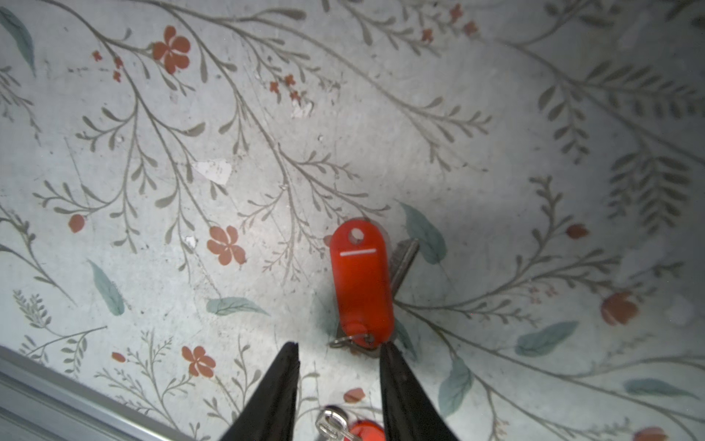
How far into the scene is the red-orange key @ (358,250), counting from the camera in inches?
4 inches

